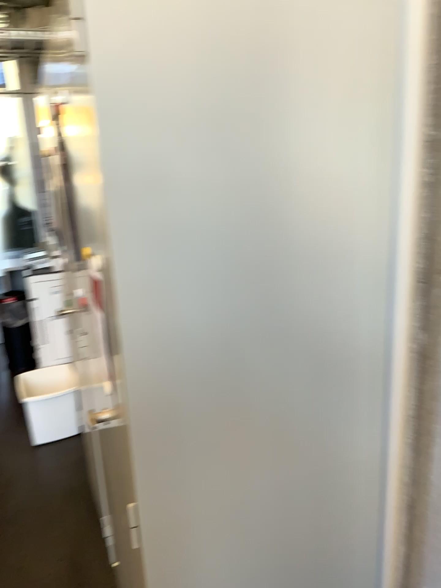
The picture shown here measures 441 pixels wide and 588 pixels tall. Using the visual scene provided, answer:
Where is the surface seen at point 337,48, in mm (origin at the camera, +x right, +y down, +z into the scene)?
(186, -376, 770)

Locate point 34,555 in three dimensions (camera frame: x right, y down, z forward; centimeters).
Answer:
(-77, 111, 203)

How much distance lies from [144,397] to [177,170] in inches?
14.2

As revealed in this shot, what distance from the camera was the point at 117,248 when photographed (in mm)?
710

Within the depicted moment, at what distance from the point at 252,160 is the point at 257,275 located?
0.60 ft

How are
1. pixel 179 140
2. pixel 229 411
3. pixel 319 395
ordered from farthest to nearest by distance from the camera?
pixel 319 395, pixel 229 411, pixel 179 140

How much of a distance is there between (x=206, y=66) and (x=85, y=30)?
6.6 inches

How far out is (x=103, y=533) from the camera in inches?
79.3

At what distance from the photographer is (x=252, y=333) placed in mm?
823

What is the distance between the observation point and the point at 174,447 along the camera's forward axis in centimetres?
83

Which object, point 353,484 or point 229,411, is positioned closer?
point 229,411

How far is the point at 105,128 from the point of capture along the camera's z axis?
0.67 metres

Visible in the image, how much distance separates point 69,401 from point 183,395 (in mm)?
2306

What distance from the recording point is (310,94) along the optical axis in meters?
0.76

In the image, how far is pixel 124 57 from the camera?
658mm

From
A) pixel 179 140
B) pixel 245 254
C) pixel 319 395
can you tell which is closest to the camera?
pixel 179 140

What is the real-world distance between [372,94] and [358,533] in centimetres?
87

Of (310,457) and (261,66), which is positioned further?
(310,457)

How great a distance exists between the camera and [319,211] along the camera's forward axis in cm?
82

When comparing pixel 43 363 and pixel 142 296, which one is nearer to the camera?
pixel 142 296

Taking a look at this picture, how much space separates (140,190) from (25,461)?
2.45m

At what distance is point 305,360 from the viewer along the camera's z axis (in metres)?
0.87

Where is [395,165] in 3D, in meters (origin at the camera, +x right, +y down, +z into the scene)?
(0.31, -0.21, 0.85)
